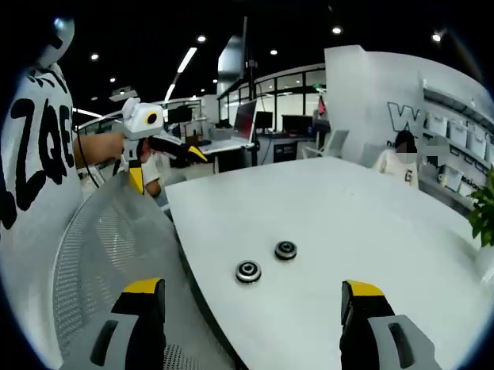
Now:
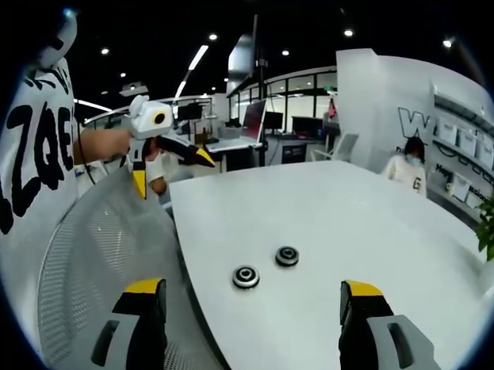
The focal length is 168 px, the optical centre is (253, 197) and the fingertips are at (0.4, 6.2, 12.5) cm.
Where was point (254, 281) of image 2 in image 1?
[256, 276]
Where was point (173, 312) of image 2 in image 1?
[173, 311]
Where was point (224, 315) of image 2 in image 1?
[229, 310]
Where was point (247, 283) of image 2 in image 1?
[250, 277]
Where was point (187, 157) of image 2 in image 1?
[179, 156]
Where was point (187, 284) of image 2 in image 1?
[190, 281]
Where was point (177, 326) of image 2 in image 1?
[178, 324]
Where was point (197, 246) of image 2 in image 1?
[197, 243]
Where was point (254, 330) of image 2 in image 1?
[259, 324]
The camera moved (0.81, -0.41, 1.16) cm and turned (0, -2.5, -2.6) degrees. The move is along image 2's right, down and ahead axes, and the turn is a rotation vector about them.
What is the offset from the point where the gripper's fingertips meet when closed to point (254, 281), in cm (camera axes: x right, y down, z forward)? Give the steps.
In image 1: (256, 276)
Lens distortion: small
With the camera's turn undone = (256, 276) rotated by (0, 2.5, 2.6) degrees = (260, 276)
Disparity in x = 260 - 254 = 6 px, too small to triangulate
Depth: about 23.4 cm
Right of the camera: about 0.1 cm
Down from the camera: about 12.8 cm
Offset = (right, down, depth) - fingertips = (0.1, 12.8, 23.4) - (0.4, 6.2, 12.5) = (-0.3, 6.6, 10.9) cm
Between the fingers? no
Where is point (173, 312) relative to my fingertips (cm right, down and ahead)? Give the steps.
In image 1: (173, 311)
Lens distortion: too large to triangulate
Depth: about 17.3 cm
Right of the camera: about -11.2 cm
Down from the camera: about 15.9 cm
Offset = (right, down, depth) - fingertips = (-11.2, 15.9, 17.3) - (0.4, 6.2, 12.5) = (-11.6, 9.7, 4.8) cm
Between the fingers? no
